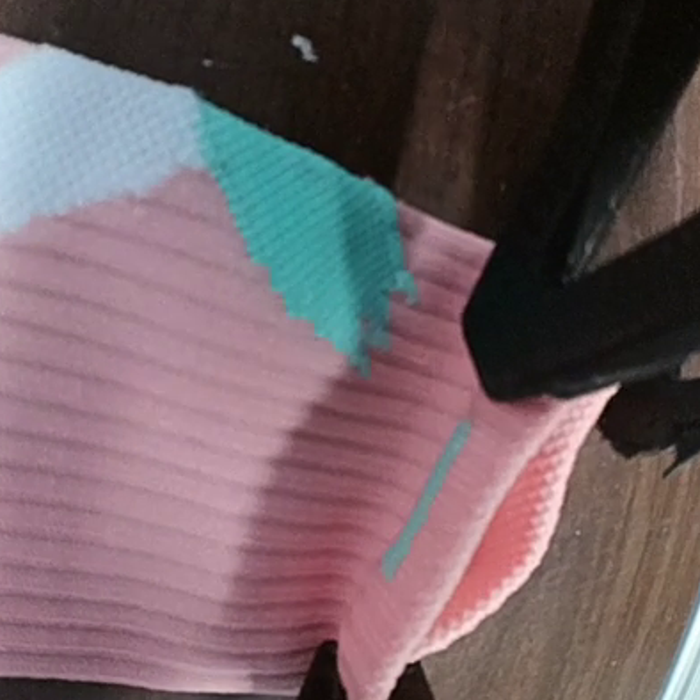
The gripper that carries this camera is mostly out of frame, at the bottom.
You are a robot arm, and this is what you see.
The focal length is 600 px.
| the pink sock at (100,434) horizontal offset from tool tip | Left: 0.035 m |
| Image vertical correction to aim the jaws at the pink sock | Up |
